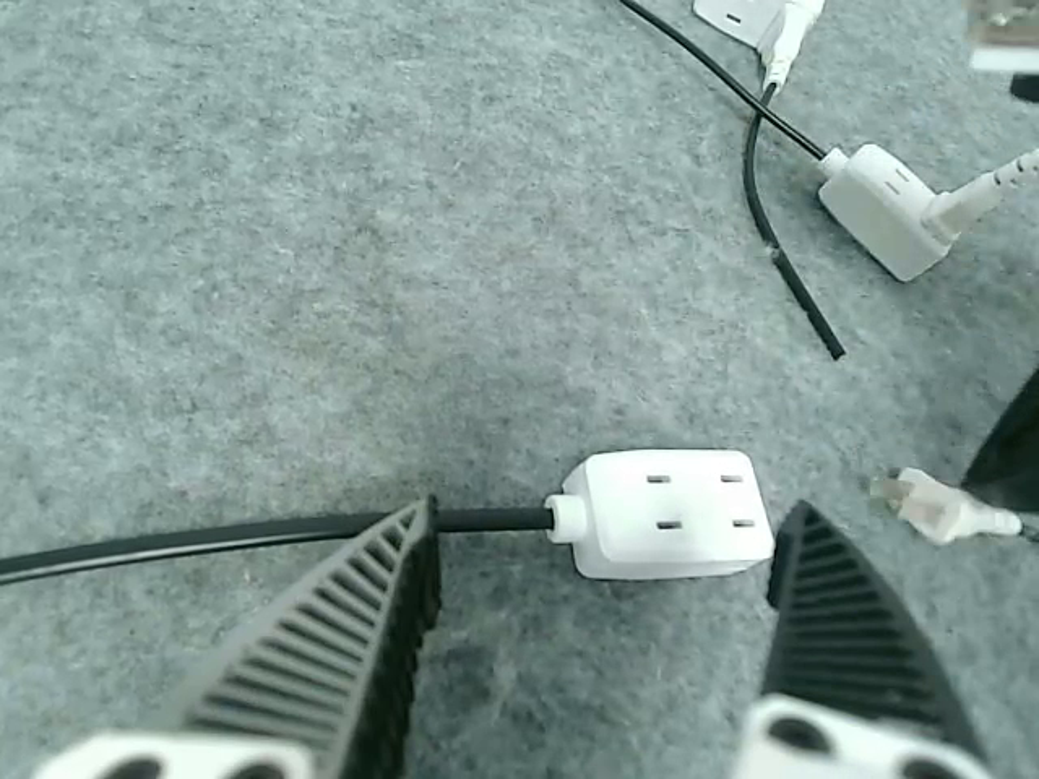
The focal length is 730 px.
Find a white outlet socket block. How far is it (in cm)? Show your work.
Location: (666, 516)
Opposite edges: (661, 450), (661, 578)
Size in pixels = 578 - 450 = 128 px
Real size ≈ 3.2 cm
Distance from the camera = focal length * real size / size in pixels = 730 * 3.2 / 128 = 18.2 cm
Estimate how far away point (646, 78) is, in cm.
29.2
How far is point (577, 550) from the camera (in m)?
0.181
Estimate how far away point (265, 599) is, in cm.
16.0
